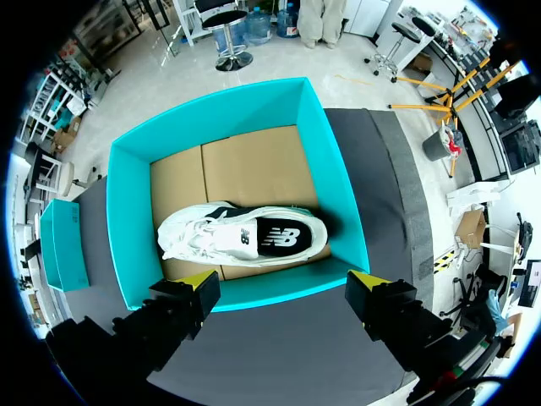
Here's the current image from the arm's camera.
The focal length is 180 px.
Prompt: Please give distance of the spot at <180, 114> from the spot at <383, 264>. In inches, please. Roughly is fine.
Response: 19

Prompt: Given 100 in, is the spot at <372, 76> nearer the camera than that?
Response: Yes.

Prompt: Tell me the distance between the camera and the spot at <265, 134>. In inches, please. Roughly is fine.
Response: 14

